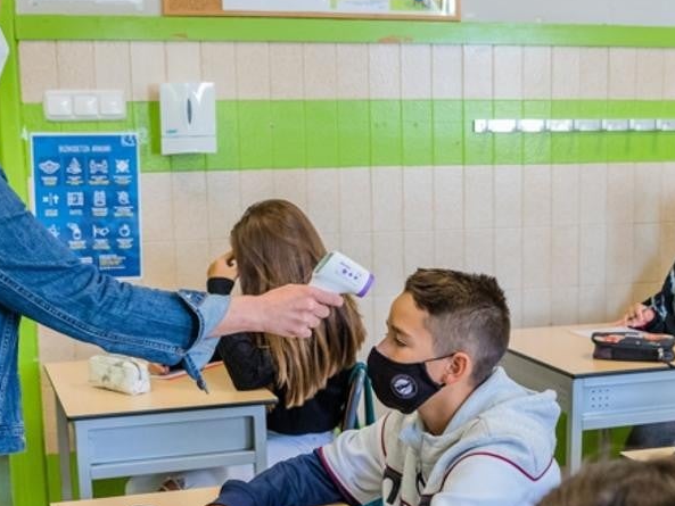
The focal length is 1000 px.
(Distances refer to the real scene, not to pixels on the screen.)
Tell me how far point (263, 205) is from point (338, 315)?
44 centimetres

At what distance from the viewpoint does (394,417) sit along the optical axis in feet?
6.80

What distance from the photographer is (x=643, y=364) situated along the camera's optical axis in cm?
316

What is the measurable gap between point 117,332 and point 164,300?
9cm

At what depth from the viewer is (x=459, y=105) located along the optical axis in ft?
12.2

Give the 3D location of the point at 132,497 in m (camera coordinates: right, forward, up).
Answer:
(-0.41, 2.02, -0.49)

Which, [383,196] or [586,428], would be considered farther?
[383,196]

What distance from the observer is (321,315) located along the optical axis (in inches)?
68.3

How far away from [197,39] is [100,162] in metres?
0.53

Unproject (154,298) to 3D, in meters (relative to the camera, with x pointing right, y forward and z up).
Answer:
(-0.28, 1.57, -0.07)

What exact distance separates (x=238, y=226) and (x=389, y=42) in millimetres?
1002

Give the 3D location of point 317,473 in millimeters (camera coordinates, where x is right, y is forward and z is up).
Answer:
(-41, 2047, -448)

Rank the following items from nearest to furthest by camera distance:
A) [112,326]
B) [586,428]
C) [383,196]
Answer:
[112,326], [586,428], [383,196]

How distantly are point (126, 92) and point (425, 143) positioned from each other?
1096mm

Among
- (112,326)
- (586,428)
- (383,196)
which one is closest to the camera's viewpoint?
(112,326)

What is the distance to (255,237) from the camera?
9.74 ft

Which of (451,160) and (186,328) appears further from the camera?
(451,160)

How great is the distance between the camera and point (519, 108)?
12.4ft

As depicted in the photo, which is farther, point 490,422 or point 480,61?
point 480,61

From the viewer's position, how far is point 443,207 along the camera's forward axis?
12.4 feet

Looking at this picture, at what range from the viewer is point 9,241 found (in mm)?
1417

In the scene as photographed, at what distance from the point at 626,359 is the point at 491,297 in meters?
1.35

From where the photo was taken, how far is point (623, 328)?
11.9ft
